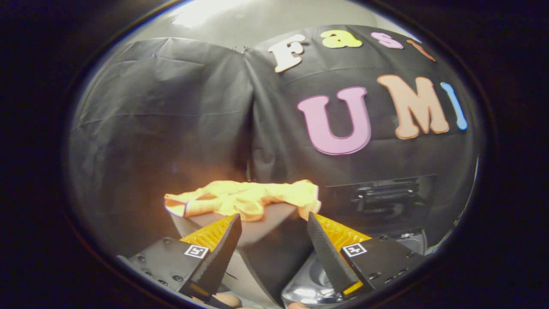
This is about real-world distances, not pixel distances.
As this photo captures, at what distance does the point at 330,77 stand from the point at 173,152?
734 mm

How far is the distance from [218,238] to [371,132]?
21.35 inches

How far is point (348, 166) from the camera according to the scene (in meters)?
0.485

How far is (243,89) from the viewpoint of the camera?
640 millimetres

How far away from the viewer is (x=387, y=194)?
1.290ft

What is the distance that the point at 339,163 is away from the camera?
0.505 metres

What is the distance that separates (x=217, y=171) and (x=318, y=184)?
1.450 ft

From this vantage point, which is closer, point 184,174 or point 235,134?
point 184,174

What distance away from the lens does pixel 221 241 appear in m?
0.083

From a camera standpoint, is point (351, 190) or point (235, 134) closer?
point (351, 190)

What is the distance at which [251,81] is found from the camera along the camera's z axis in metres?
0.657

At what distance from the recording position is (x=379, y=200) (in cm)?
41.1

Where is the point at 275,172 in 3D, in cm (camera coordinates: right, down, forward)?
(-1.1, 7.0, 67.7)

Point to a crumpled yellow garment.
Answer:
(244,198)

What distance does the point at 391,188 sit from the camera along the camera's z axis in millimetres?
387

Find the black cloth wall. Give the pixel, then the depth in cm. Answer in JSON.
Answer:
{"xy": [171, 120], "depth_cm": 43.2}

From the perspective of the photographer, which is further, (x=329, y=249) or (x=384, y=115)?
(x=384, y=115)

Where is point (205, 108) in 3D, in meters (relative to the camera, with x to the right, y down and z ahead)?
(-0.326, -0.266, 0.536)

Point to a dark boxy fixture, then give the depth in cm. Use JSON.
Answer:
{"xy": [384, 198], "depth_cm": 40.0}

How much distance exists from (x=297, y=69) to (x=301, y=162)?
51.2 centimetres
